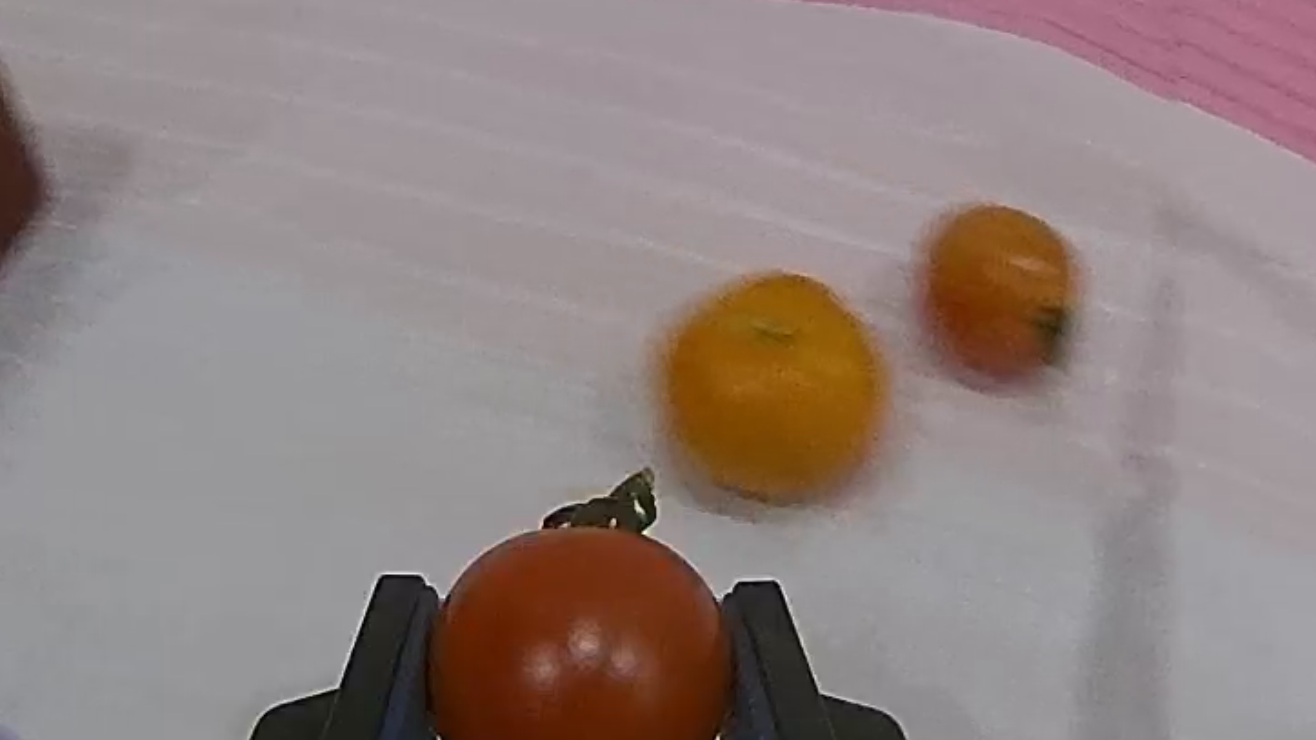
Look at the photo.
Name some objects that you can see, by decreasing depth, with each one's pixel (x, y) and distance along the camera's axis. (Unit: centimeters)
- small orange fruit: [998, 282]; 19.9 cm
- small orange fruit: [773, 388]; 18.3 cm

